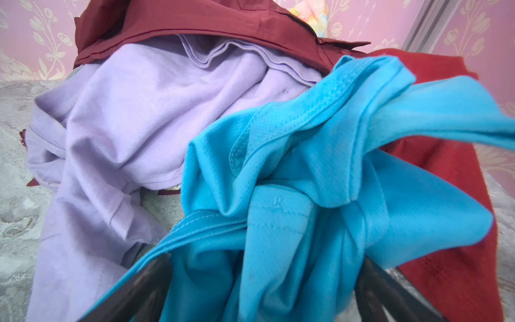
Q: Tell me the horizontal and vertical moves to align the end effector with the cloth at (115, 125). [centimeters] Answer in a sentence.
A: I'd say 11.6 centimeters left and 4.2 centimeters up.
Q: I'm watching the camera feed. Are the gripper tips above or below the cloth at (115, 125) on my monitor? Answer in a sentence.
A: The gripper tips appear below the cloth at (115, 125) in the photo.
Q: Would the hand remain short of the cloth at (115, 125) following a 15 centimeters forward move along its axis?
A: no
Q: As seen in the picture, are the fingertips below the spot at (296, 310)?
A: No.
